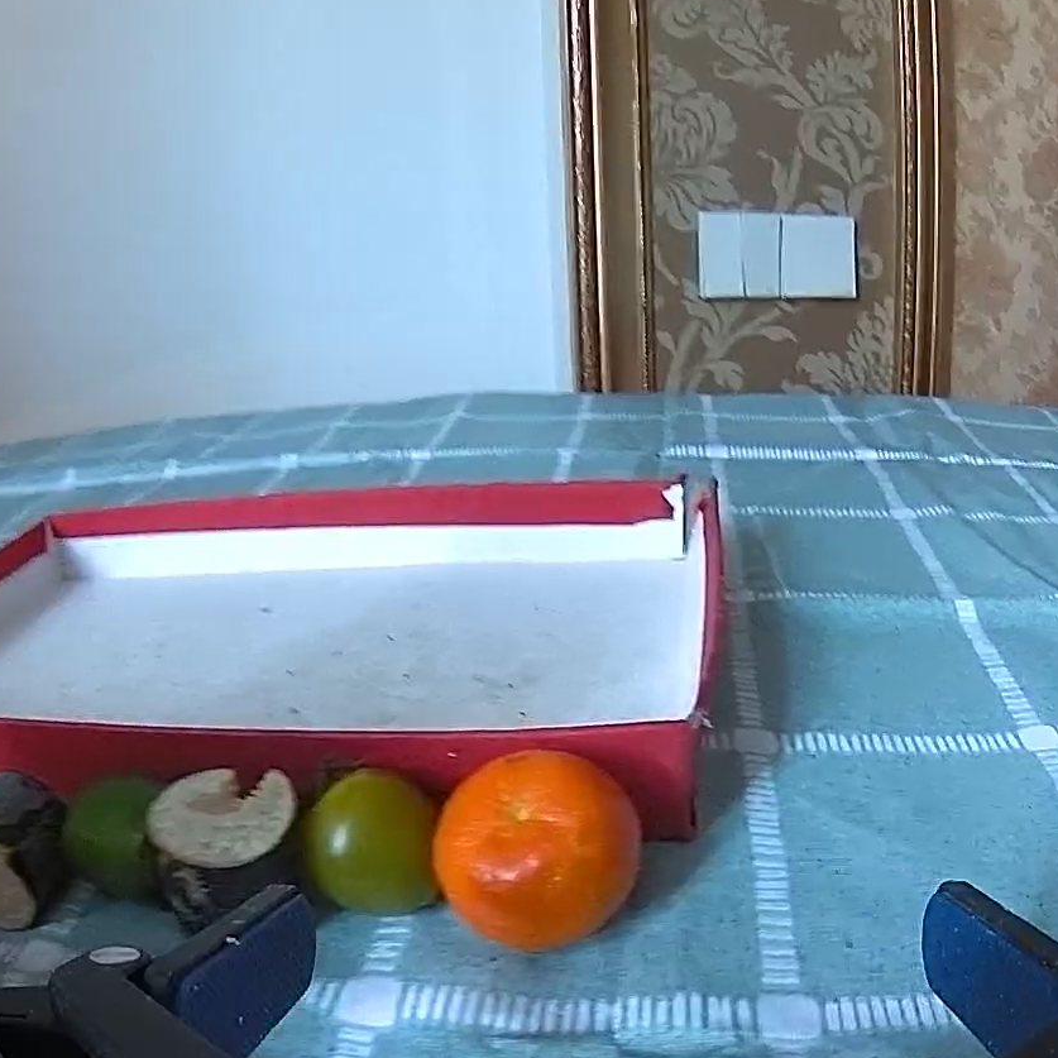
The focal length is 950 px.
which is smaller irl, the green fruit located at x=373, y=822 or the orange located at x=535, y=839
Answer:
green fruit
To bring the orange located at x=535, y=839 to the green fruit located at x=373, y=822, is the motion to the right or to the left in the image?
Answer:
left
